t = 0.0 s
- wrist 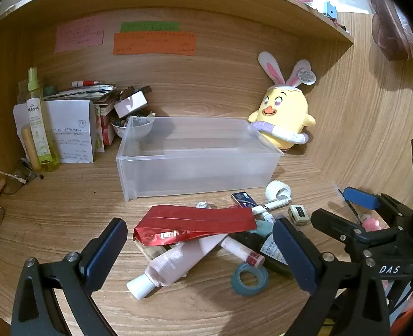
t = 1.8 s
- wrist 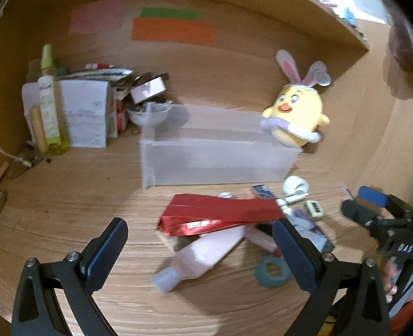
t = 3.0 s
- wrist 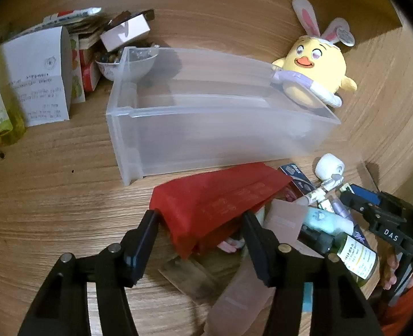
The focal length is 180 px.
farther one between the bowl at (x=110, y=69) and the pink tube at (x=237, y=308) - the bowl
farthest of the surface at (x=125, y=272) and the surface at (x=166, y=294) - the surface at (x=166, y=294)
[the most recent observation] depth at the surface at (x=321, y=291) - 4.6 centimetres
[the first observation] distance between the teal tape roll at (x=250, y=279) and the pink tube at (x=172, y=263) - 9.0 centimetres
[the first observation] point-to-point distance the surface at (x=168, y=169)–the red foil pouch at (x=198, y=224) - 9.1 centimetres
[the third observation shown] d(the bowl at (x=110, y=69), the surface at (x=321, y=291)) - 31.0 centimetres
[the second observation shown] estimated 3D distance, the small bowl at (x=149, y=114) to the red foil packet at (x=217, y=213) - 19.5 centimetres
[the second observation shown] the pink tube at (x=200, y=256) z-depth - 15.2 centimetres
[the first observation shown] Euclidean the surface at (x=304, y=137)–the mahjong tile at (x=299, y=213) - 21.9 centimetres
